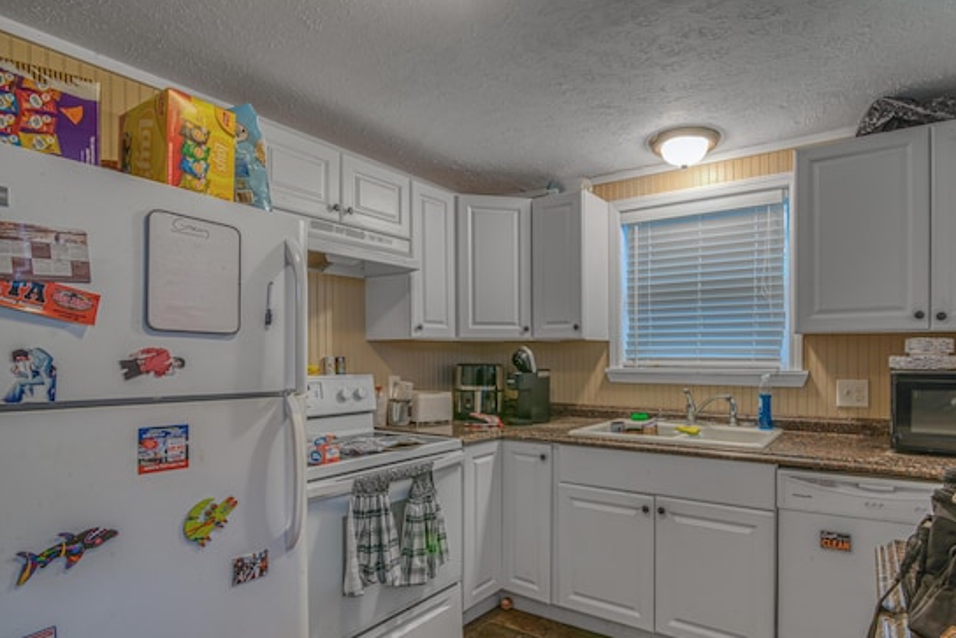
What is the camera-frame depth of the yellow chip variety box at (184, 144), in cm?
138.3
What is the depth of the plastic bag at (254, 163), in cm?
157.3
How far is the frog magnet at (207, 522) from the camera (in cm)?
129.5
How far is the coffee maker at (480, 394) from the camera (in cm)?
302.3
